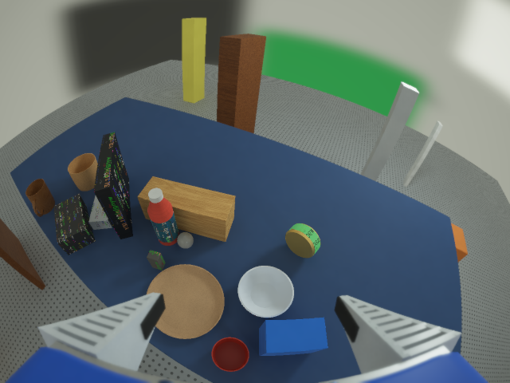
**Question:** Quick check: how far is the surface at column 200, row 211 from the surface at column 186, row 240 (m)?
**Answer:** 0.076

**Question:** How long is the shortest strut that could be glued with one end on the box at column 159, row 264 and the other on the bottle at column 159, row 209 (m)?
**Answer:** 0.046

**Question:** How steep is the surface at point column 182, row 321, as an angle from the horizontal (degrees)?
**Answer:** 0

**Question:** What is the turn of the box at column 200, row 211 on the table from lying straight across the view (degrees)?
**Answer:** 12

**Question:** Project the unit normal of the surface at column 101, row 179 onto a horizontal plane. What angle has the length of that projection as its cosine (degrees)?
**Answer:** 90

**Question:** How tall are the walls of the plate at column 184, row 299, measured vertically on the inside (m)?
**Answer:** 0.011

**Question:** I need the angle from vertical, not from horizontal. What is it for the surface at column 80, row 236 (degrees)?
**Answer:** 1

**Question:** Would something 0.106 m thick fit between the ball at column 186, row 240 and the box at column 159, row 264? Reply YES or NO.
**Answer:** NO

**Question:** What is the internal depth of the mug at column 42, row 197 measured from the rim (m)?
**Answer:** 0.083

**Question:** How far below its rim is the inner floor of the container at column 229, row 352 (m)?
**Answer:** 0.046

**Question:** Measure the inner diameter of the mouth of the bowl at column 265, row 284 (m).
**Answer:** 0.112

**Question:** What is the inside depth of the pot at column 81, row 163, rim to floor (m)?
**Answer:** 0.078

